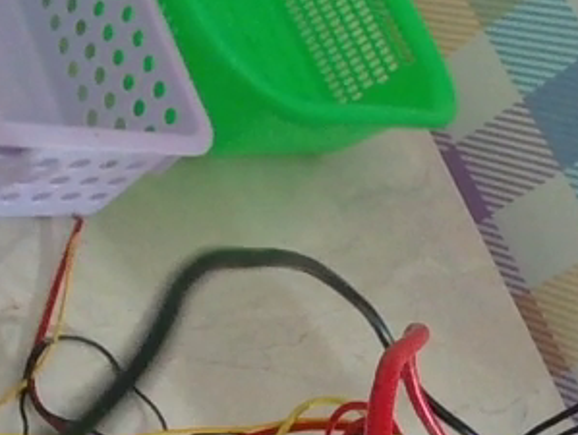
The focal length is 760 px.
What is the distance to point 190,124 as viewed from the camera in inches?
13.72

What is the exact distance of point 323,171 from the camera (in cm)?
56.3

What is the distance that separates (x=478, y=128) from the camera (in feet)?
2.604

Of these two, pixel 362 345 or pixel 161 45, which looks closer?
pixel 161 45

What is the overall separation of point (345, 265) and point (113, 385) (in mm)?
214

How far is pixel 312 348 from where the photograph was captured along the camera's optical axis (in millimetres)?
451

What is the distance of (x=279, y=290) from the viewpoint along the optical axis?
17.99 inches

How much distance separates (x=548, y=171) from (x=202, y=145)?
504 millimetres

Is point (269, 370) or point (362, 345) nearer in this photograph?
point (269, 370)

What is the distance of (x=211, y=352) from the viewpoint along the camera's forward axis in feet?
1.294

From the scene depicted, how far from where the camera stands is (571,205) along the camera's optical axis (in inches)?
28.68

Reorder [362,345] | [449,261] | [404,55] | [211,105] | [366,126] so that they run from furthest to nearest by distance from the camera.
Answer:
[449,261], [404,55], [362,345], [366,126], [211,105]

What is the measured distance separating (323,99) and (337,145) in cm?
7.6

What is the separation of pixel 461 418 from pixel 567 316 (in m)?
0.262

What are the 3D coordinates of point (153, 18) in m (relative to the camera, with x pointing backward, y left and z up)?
(-0.366, 0.063, 0.093)

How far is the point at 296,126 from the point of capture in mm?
405

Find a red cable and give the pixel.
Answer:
(383,414)

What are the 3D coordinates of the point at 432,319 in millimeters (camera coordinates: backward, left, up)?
(-563, -108, -77)
